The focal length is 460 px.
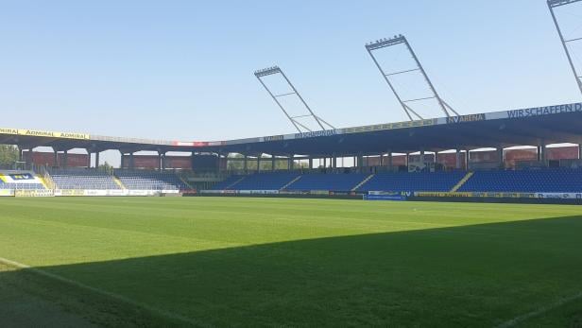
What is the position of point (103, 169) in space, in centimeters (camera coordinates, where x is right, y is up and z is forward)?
(-3094, -94, 7650)

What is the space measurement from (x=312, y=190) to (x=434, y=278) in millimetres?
53478

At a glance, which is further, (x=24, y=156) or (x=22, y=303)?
(x=24, y=156)

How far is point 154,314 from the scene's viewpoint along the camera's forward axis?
5.48 m

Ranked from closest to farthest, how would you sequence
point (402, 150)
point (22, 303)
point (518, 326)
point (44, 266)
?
point (518, 326) < point (22, 303) < point (44, 266) < point (402, 150)

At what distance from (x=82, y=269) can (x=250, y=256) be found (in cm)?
329

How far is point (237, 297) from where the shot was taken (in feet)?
20.9

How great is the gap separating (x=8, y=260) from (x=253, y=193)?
186 ft

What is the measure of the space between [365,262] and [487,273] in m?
2.26

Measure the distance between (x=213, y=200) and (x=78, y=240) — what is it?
32981 millimetres

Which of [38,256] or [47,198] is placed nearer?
[38,256]

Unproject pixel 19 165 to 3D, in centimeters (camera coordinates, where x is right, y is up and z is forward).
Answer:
(-3889, -27, 6638)

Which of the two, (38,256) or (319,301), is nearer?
(319,301)

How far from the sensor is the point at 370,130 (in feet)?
168

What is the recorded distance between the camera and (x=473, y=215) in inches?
945

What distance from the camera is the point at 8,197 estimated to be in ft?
177

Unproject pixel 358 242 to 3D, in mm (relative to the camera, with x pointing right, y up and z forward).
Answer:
(1824, -2117, 12516)

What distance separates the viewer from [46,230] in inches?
587

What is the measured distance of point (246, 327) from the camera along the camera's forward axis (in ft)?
16.6

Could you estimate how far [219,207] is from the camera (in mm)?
31484

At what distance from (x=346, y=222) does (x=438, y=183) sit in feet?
120

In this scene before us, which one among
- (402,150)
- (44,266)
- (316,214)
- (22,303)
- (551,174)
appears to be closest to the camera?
(22,303)

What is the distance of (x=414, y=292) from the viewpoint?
6.68m
